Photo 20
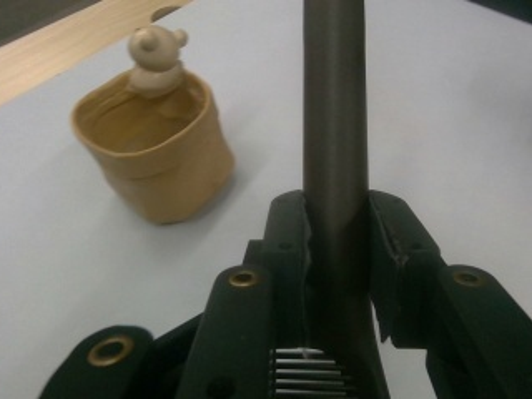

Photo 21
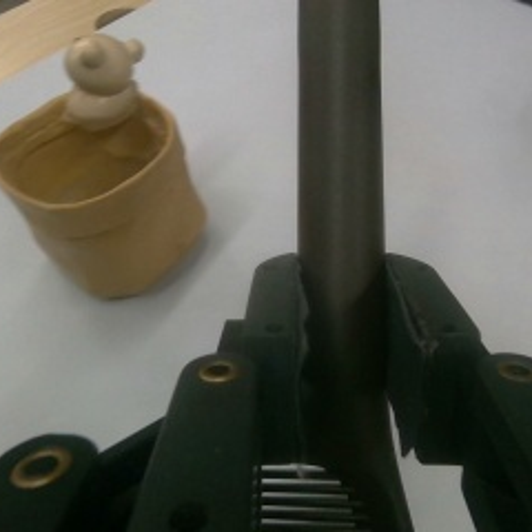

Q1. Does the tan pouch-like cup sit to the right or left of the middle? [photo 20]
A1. left

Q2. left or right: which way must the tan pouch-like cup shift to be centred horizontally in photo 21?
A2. right

